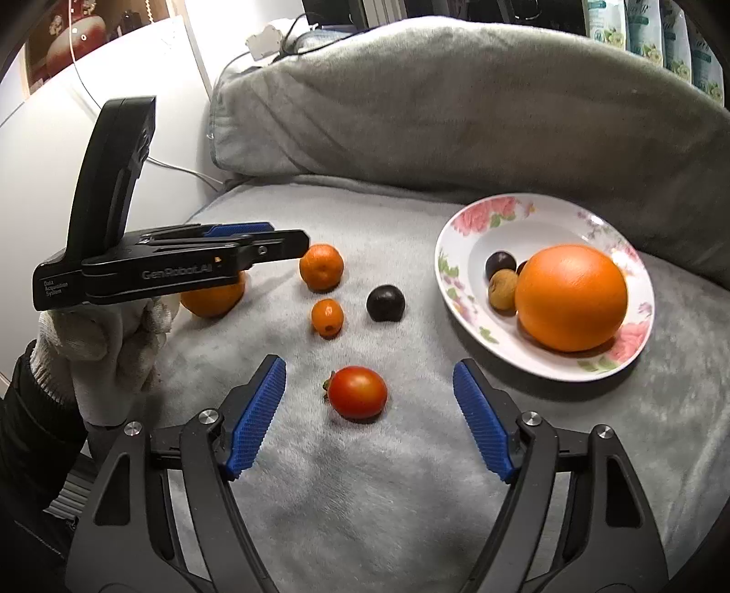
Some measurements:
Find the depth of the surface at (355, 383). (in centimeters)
approx. 14.6 cm
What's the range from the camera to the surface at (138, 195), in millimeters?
approx. 324 mm
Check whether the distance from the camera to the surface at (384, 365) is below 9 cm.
no
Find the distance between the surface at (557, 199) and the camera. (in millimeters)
approx. 208 mm
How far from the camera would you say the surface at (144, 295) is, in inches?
approx. 3.8 in
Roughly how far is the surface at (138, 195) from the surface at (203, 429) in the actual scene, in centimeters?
approx. 45.5 cm
